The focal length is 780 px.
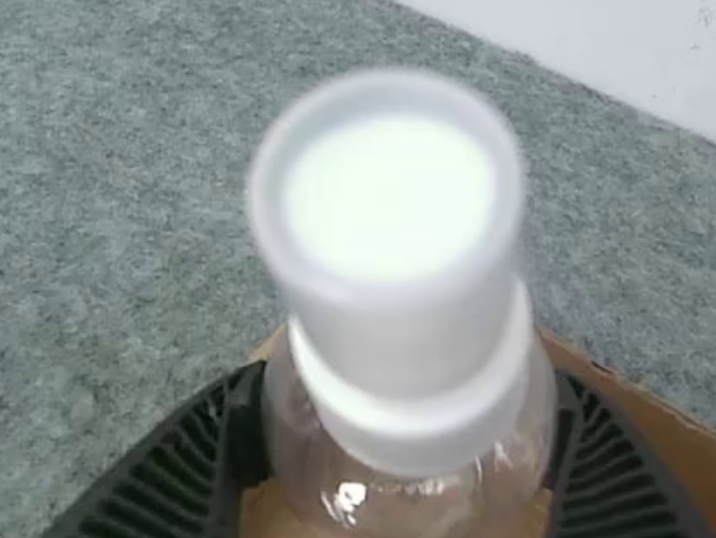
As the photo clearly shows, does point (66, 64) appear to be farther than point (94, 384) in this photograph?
Yes

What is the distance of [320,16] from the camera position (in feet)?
0.944

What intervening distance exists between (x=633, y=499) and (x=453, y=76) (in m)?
0.204

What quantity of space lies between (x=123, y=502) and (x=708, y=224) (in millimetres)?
211

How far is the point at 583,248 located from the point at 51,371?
0.154m

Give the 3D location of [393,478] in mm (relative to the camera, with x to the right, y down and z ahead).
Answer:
(5, 27, 104)

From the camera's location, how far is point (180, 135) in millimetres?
252

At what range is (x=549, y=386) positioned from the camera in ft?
0.369

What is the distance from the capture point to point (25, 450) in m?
0.195

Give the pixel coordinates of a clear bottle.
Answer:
[391,488]

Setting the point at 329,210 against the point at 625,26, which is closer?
the point at 329,210

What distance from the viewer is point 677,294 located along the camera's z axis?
0.752ft

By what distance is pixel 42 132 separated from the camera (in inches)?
9.85

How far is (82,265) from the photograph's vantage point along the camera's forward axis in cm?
22.4

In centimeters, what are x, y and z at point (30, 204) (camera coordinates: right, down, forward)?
(-9.6, -1.9, 23.5)

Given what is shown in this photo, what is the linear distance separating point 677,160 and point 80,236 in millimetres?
193

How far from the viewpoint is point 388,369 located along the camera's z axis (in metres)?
0.080

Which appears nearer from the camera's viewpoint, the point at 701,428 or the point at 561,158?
the point at 701,428
